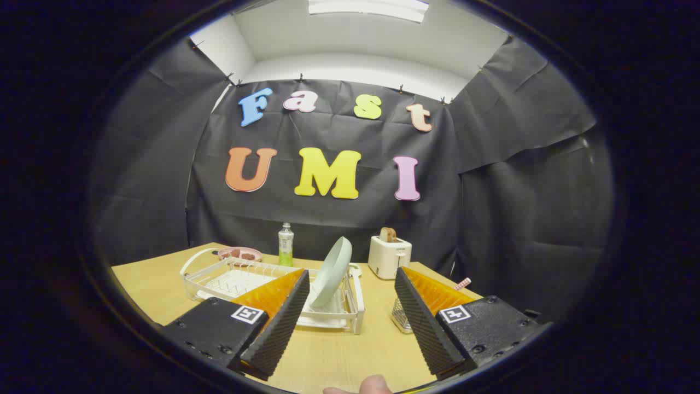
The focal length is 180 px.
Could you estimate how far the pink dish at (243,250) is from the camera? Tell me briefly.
The depth is 27.2 in.
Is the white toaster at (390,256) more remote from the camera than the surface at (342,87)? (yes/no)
No
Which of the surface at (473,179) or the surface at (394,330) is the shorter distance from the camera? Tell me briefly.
The surface at (394,330), I think.
